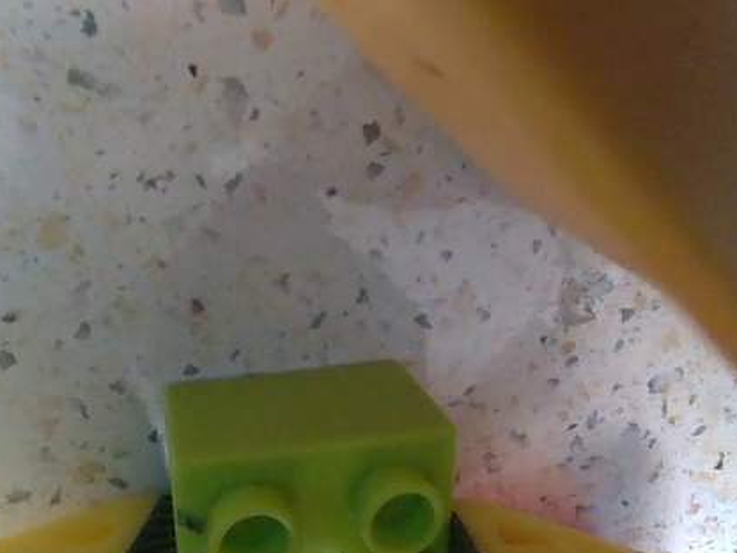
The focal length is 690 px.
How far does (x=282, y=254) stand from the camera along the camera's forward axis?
0.085m

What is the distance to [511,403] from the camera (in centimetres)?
10.2

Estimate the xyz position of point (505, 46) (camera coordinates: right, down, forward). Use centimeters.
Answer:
(1.6, -2.7, 8.3)

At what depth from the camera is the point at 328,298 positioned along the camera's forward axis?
0.088m

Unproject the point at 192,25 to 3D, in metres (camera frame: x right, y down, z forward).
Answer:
(-0.019, -0.027, 0.074)

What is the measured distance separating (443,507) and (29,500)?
5.2 centimetres

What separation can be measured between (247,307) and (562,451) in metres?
0.055

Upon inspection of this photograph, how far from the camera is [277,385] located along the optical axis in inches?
3.38

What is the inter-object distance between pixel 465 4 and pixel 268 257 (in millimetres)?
37

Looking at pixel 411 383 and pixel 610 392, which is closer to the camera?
pixel 411 383

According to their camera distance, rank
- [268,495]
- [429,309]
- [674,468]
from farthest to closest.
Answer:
[674,468], [429,309], [268,495]

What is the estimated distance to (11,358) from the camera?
78 millimetres

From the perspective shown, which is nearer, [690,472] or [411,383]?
[411,383]

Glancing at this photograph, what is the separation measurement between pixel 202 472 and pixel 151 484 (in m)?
0.022

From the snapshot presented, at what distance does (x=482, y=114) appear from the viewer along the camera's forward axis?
8.6 cm

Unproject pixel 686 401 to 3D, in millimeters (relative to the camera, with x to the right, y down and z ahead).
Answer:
(49, 20, 113)

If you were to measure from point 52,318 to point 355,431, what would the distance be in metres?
0.038

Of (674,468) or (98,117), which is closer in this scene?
(98,117)

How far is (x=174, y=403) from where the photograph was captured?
3.17 inches

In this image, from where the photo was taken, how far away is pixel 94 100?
73 millimetres

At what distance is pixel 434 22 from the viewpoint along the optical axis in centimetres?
8.0

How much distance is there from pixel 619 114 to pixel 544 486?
2.21 inches

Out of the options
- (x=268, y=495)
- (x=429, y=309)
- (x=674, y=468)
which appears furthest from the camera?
(x=674, y=468)
